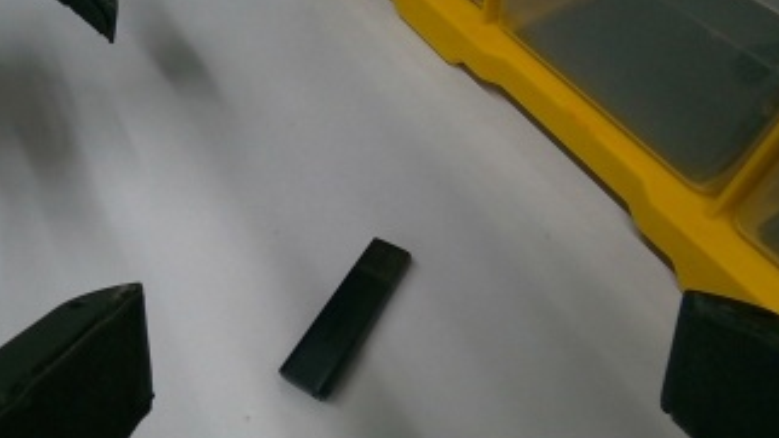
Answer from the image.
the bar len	0.062 meters.
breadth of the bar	0.017 meters.
